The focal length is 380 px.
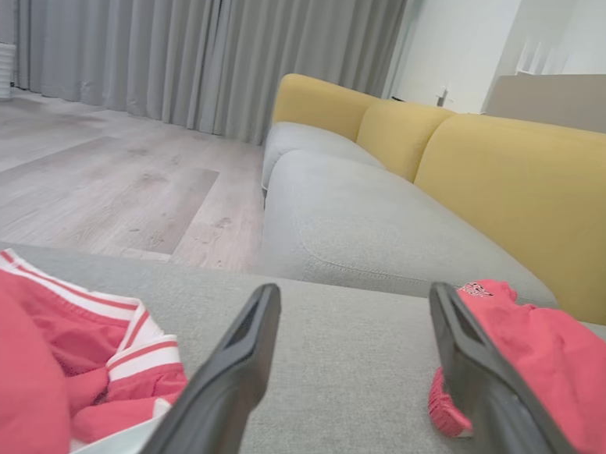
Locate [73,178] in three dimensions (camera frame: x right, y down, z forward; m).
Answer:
(-0.918, -0.191, 1.670)

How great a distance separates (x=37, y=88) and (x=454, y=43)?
10.260 feet

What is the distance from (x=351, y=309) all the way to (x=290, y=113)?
2512 millimetres

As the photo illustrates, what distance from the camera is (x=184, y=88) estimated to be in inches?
134.60

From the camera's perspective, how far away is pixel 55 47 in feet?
10.585

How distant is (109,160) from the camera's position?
203.2cm

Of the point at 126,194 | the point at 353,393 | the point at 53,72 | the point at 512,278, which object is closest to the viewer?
the point at 353,393

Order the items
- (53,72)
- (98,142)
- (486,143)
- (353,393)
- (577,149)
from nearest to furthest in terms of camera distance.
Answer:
(353,393) < (577,149) < (486,143) < (98,142) < (53,72)

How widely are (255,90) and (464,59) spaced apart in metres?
1.897

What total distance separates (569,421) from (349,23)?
3.638 metres

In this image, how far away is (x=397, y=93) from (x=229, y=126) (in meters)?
1.469

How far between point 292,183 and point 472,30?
1.675 metres

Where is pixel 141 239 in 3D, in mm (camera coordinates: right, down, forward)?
(-504, 45, 1277)

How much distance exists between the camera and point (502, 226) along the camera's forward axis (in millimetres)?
990

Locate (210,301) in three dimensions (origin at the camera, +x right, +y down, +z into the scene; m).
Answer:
(-0.081, 0.067, 0.346)

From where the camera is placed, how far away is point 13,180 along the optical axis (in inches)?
59.13

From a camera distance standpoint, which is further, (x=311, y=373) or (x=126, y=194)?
(x=126, y=194)

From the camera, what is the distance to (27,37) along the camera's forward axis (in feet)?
10.434

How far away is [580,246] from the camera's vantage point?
0.729 m

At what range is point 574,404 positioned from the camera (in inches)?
8.83

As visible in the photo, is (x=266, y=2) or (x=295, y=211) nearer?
(x=295, y=211)

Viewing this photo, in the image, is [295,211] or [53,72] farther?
[53,72]

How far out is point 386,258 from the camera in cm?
64.6
